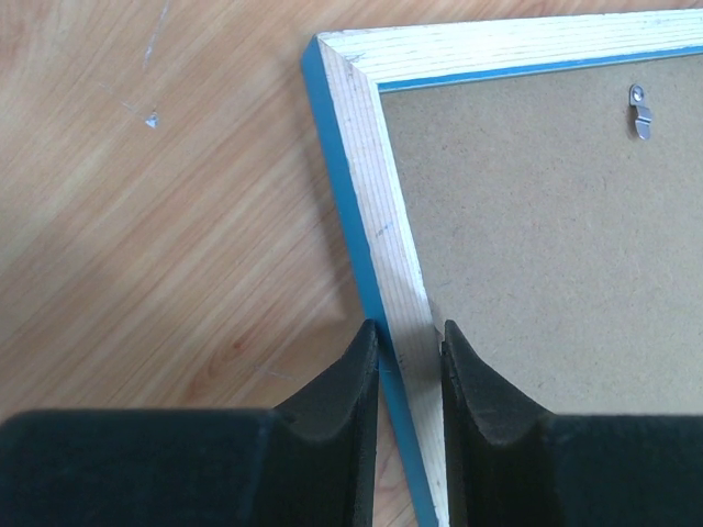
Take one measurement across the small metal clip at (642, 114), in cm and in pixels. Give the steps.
Physical span ≈ 2.2 cm
Edge pixels: (634, 84), (648, 137)
Apparent span = sqrt((648 - 634)^2 + (137 - 84)^2) = 55 px
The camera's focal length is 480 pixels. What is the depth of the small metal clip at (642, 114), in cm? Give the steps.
Distance from the camera = focal length * physical span / apparent span = 480 * 2.2 / 55 = 19.2 cm
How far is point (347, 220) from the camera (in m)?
0.143
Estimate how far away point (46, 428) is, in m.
0.034
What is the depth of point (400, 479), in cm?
15.7
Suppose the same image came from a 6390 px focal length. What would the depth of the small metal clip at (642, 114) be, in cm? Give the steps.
Distance from the camera = focal length * physical span / apparent span = 6390 * 2.2 / 55 = 255.6 cm
